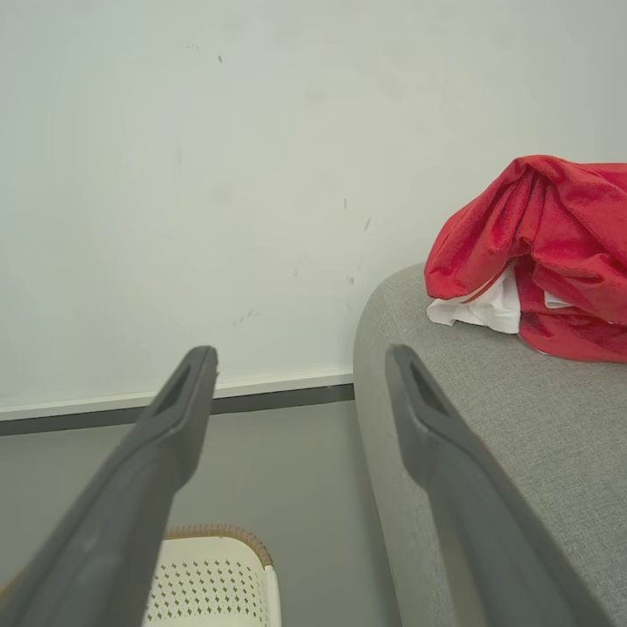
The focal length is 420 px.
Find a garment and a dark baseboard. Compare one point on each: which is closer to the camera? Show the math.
Garment: pixel (583, 225), depth ≈ 28.8 cm
Dark baseboard: pixel (336, 393), depth ≈ 81.2 cm
Compare the depths: 28.8 < 81.2
Closer: garment
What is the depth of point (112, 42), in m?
0.522
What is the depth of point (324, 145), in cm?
59.4
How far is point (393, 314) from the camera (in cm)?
46.7
